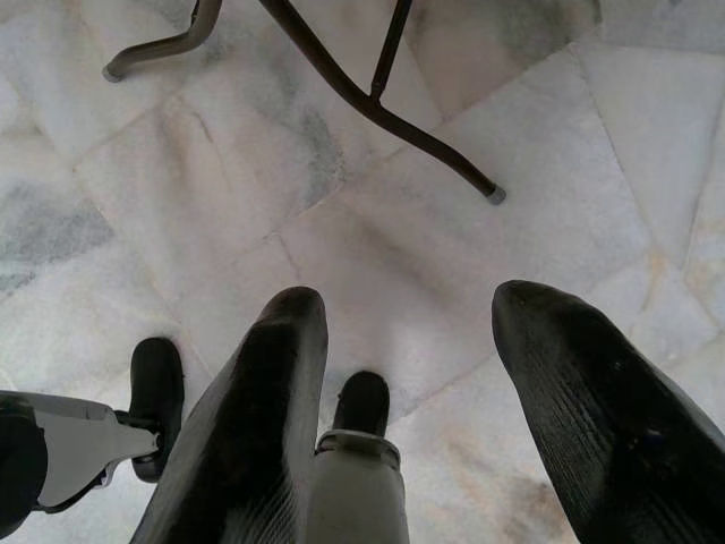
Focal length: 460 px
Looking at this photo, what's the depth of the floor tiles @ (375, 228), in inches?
26.5 in
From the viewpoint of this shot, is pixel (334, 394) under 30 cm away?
No
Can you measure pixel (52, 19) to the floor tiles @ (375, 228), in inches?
24.6 in
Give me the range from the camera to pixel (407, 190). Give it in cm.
67.7 cm
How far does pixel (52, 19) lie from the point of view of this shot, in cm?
73.9 cm
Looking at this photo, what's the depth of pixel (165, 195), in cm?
68.8 cm
